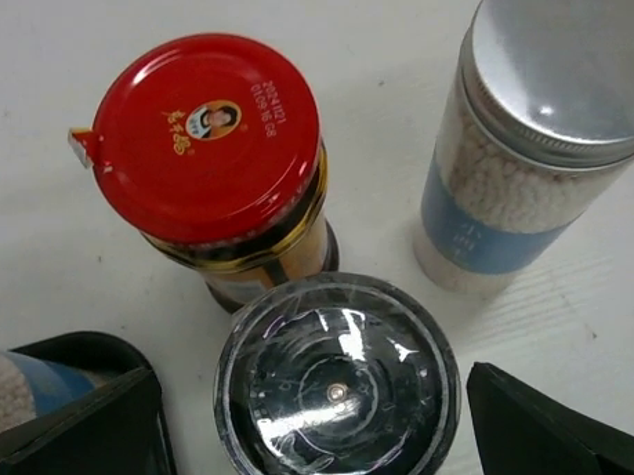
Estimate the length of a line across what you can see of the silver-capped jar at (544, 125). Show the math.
Real size ≈ 5.7 cm
Opposite edges: (463, 45), (606, 187)
Size in pixels = sqrt((606 - 463)^2 + (187 - 45)^2) = 202 px
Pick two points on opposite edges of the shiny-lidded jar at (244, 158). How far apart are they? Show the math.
Real size ≈ 5.9 cm
Opposite edges: (136, 227), (316, 113)
Size in pixels = sqrt((316 - 136)^2 + (227 - 113)^2) = 213 px
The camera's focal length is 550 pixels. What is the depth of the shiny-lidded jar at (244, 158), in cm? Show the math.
Depth = focal length * real size / size in pixels = 550 * 5.9 / 213 = 15.2 cm
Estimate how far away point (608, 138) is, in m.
0.13
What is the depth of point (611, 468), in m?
0.08
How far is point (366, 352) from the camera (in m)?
0.14
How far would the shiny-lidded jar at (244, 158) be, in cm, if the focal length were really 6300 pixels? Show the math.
Depth = focal length * real size / size in pixels = 6300 * 5.9 / 213 = 174.5 cm
